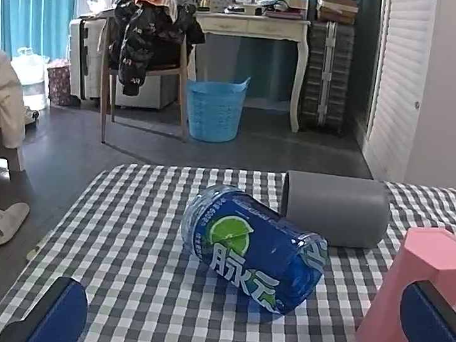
Operator: Relative to the grey cup at pixel [335, 208], is the camera's pointing error a rightward one?
Robot: No
Operator: Pulling the pink faceted cup at pixel [389, 312] to centre it in the picture: is the trailing edge its right or left side?
Robot: Right
Operator: To slide the grey cup at pixel [335, 208] until it touches the blue bottle at pixel [254, 249], which way, right or left, must the grey cup at pixel [335, 208] be pushed as seen in the image?
Robot: Left
Operator: Would swinging the camera right bring the pink faceted cup at pixel [389, 312] closer to the middle of the image?
Robot: Yes
